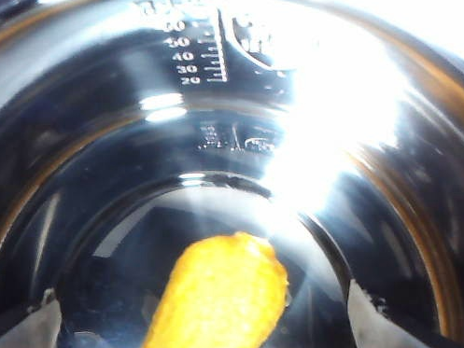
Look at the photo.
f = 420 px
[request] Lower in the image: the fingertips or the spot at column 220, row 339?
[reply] the spot at column 220, row 339
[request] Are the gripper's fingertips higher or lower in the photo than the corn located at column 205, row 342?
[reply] higher
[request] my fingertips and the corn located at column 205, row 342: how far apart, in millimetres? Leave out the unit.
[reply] 14
